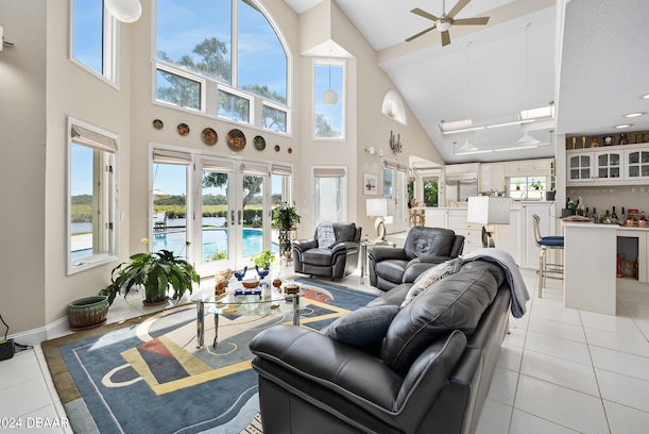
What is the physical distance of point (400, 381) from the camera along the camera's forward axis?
1155 millimetres

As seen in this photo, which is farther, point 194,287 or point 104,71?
point 194,287

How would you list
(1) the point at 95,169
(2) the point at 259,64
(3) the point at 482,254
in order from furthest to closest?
(2) the point at 259,64, (1) the point at 95,169, (3) the point at 482,254

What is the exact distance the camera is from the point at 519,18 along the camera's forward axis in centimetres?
549

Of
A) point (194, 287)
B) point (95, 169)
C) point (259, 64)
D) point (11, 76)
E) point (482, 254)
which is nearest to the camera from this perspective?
point (482, 254)

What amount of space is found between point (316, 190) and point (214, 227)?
2361 millimetres

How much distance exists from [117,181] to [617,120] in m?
6.75

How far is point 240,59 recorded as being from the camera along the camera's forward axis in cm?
560

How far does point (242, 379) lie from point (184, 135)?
3.87m

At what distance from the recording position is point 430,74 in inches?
296

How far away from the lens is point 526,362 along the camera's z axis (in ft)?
7.88

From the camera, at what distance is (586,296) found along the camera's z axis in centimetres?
348

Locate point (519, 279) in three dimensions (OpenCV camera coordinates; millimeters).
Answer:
(1304, 415, 2032)

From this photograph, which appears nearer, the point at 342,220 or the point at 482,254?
the point at 482,254

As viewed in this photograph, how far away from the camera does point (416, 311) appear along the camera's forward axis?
124 centimetres

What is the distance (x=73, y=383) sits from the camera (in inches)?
81.2

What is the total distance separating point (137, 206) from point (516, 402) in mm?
4672

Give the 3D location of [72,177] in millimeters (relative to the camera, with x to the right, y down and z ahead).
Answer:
(-2710, -429, 3243)

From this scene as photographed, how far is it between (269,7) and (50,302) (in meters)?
6.02

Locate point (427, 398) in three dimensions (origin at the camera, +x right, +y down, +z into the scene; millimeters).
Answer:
(337, 594, 996)

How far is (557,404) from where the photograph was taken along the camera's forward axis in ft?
6.21

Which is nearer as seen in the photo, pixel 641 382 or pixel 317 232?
pixel 641 382

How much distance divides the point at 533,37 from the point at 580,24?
534 cm
